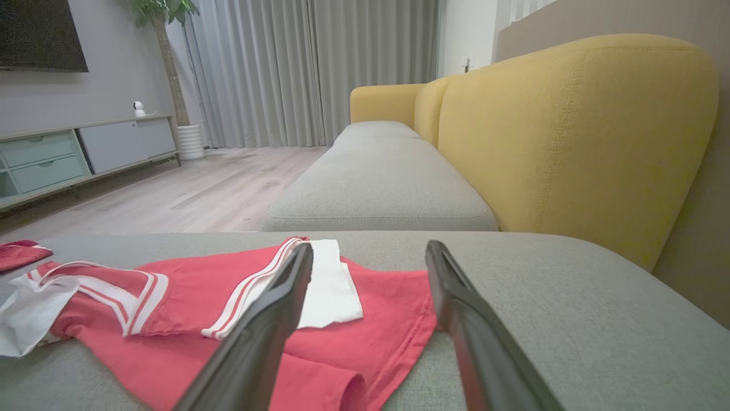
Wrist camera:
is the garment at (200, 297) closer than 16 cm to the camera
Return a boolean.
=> False
